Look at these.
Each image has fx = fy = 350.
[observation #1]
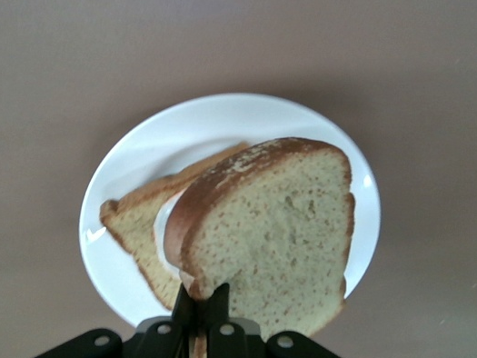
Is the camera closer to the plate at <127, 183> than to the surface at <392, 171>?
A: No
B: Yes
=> B
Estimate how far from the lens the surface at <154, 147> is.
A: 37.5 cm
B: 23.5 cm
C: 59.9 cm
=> B
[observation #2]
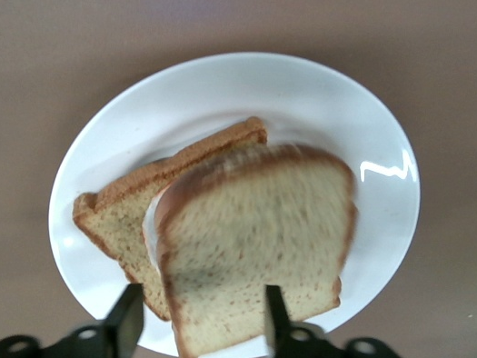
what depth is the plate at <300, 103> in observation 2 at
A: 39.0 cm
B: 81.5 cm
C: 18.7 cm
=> C
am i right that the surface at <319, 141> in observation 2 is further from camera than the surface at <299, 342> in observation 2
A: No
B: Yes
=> B
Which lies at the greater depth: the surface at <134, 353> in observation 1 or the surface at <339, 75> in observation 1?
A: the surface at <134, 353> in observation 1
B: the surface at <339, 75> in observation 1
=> B
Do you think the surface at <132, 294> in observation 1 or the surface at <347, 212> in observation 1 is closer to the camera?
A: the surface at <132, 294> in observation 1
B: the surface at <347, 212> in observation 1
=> B
